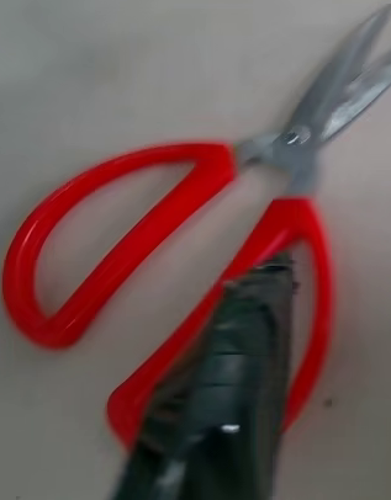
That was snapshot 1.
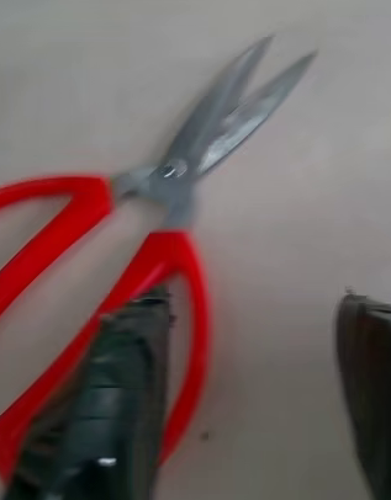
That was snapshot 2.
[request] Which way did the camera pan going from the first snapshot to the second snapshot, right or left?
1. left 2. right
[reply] 2. right
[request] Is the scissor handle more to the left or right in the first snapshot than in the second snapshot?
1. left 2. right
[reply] 2. right
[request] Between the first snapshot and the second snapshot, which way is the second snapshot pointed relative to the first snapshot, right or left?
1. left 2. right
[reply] 2. right
